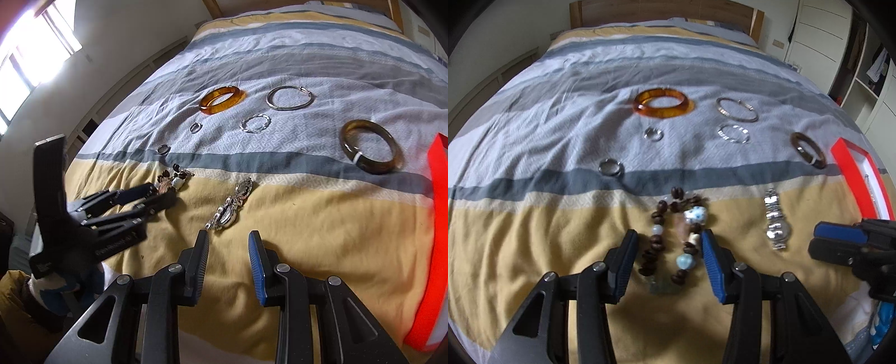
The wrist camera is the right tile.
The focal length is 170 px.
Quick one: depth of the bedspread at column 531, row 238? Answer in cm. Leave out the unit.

10.2

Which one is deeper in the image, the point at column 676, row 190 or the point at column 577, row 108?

point at column 577, row 108

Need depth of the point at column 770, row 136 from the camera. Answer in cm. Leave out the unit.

19.8

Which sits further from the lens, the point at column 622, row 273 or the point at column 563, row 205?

point at column 563, row 205

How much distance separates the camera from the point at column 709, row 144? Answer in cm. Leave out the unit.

17.6

